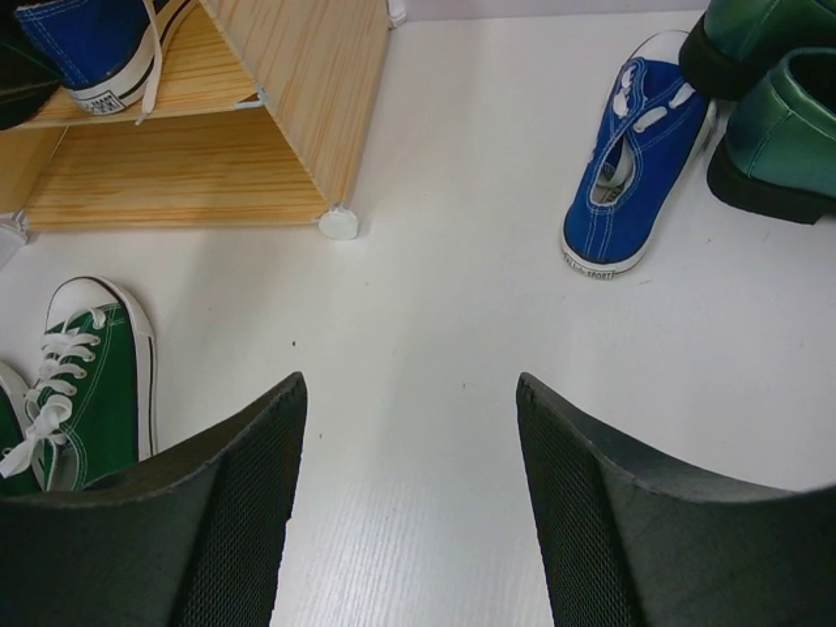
to get centred horizontally in the frame, the blue sneaker seen at x=657, y=124 needs to go left.
To reach the glossy dark-green loafer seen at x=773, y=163, the white round corner connector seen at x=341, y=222 would have to move horizontally in the image, toward the right.
direction to move the blue sneaker seen at x=657, y=124 to reach the green sneaker seen at x=92, y=399, left or right: left
